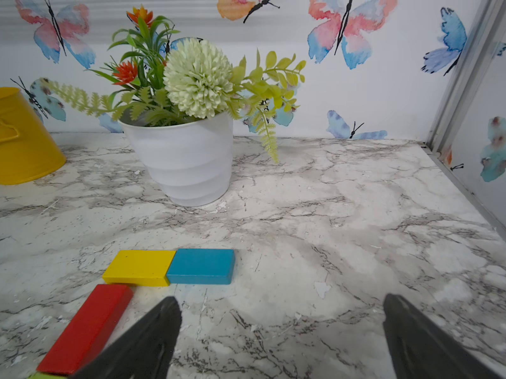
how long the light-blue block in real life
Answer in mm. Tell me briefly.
Approximately 62 millimeters.
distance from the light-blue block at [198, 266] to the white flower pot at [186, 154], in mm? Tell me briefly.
Roughly 110 millimeters in a straight line.
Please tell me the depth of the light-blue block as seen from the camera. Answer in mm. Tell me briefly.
Roughly 208 millimeters.
